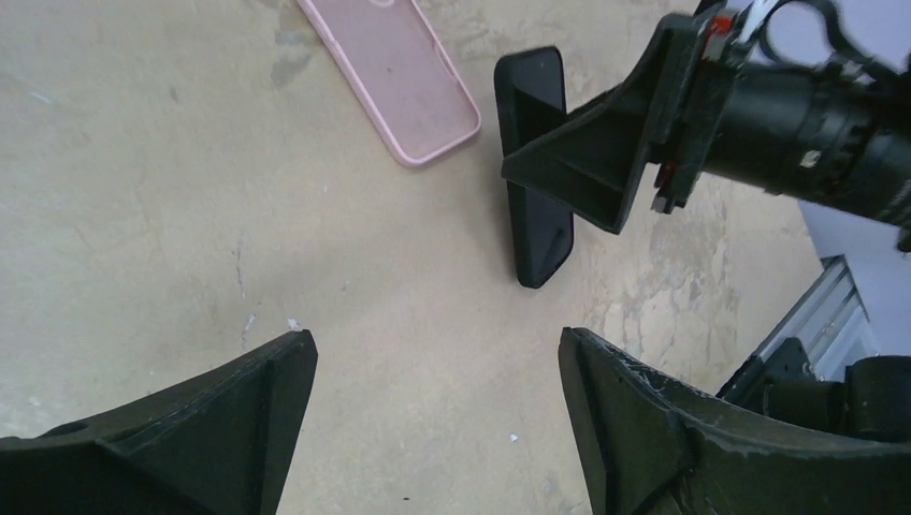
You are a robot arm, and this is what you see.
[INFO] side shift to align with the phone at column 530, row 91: Right: 0.048 metres
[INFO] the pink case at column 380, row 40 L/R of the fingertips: Left
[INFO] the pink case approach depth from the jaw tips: 0.238 metres
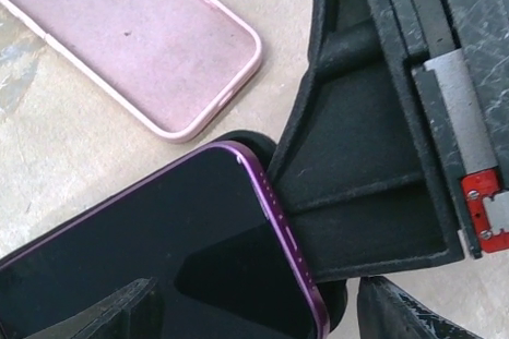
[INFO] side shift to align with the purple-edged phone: Left: 0.023 metres
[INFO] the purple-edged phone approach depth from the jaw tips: 0.016 metres
